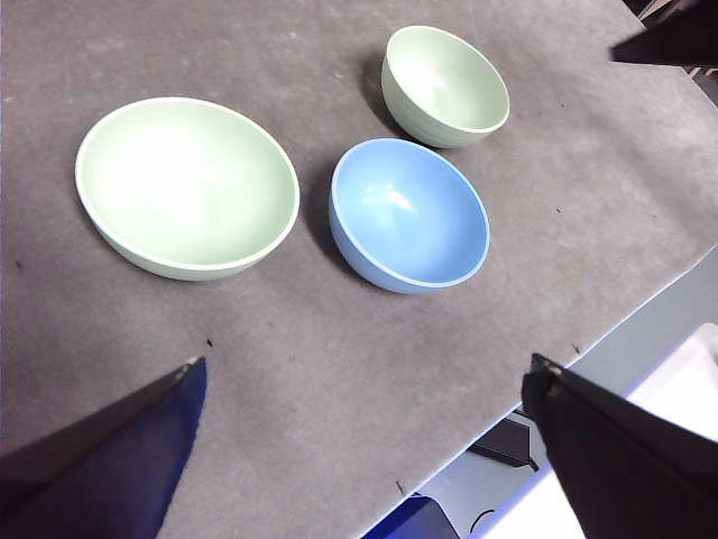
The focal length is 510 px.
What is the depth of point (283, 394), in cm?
34.3
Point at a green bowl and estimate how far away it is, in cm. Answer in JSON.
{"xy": [187, 188], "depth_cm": 38.0}
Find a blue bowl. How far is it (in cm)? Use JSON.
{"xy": [407, 216], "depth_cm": 45.1}
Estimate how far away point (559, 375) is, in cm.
11.6
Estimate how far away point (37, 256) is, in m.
0.325
